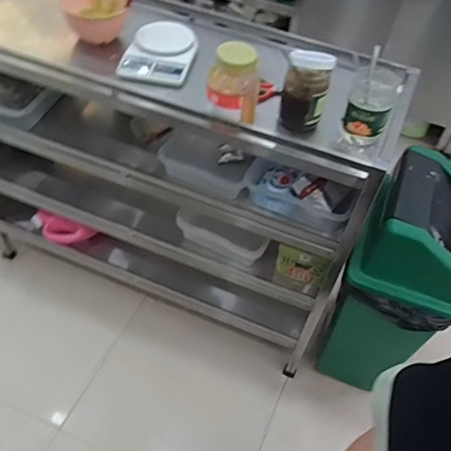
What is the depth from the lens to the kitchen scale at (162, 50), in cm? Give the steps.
Edge pixels: (122, 55), (196, 55)
Physical size across the line of sight: about 17.4 cm
Apparent size = 196 - 122 = 74 px
Focal length: about 480 px
Distance = focal length * physical size / apparent size = 480 * 17.4 / 74 = 112.9 cm
